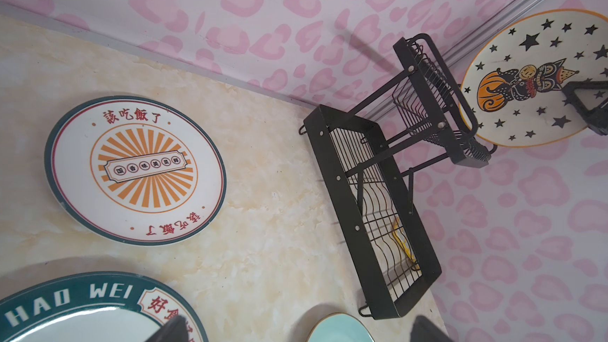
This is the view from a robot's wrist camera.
Is the horizontal gap from the lettered plate at pixel <136, 173> to the right edge bigger than half the image width? Yes
Of the left or right border of the picture, which does the lettered plate at pixel <136, 173> sit nearer to? Left
